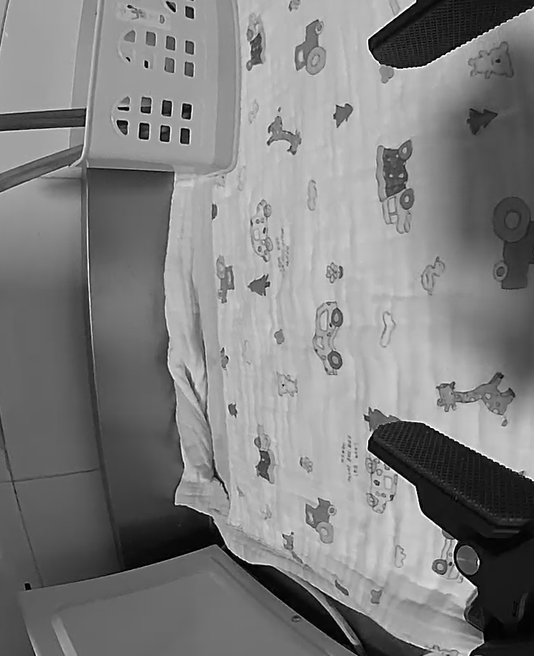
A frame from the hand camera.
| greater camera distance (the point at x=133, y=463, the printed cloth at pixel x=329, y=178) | point at x=133, y=463 |
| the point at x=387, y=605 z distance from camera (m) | 0.268 |
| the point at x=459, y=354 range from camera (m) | 0.229 |
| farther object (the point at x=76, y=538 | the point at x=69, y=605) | point at x=76, y=538 |
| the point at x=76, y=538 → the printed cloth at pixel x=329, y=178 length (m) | 0.487 |
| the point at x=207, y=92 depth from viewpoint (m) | 0.347 |
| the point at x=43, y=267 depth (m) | 0.415 |
